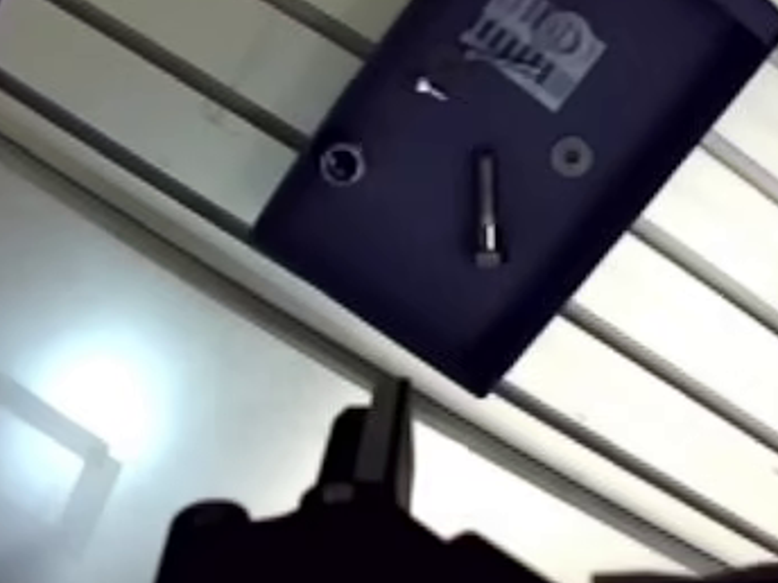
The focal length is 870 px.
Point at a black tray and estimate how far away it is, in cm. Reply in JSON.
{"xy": [650, 23], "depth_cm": 34.7}
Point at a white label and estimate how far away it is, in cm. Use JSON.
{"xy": [532, 37], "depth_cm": 34.8}
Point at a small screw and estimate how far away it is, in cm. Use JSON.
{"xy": [430, 86], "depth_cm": 35.1}
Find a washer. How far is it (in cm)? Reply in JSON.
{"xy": [575, 154], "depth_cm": 36.7}
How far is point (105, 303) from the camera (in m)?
0.384
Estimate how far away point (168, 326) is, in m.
0.387
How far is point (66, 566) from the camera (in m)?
0.440
